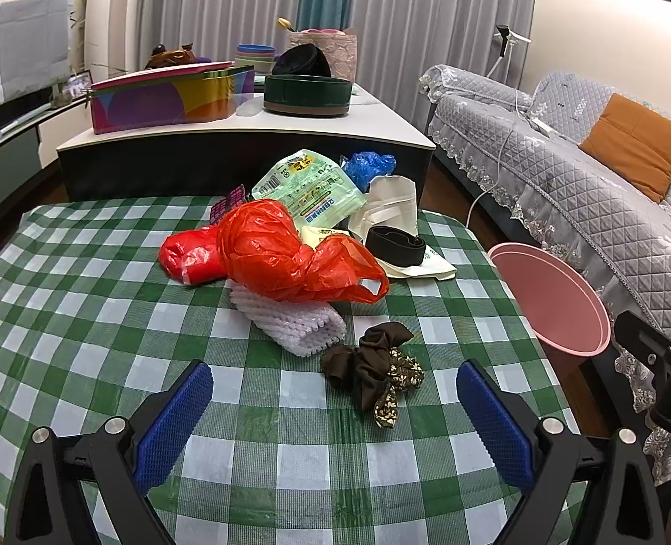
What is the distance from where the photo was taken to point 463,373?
0.104 m

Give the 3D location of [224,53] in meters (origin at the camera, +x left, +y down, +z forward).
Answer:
(0.755, -1.500, 1.607)

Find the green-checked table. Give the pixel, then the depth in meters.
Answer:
(86, 349), 0.192 meters

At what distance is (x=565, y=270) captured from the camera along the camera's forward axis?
0.449 meters

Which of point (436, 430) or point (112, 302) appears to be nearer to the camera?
point (436, 430)

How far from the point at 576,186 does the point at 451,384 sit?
735mm

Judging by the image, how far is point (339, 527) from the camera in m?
0.132

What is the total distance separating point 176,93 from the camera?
1.081 ft

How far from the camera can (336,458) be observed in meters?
0.168

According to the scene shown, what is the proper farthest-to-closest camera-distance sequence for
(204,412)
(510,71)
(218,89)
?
(510,71) → (218,89) → (204,412)

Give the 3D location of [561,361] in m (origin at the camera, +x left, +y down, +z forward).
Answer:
(-0.290, 0.113, 0.304)

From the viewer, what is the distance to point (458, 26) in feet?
5.123

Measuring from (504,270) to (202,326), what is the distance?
0.480 metres

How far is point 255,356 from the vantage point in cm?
22.1

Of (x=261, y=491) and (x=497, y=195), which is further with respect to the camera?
(x=497, y=195)

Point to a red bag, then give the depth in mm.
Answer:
(286,254), 206 mm

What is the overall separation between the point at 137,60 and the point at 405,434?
7.830 feet

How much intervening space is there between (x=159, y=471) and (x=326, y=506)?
12.5cm

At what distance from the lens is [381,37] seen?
1.637m
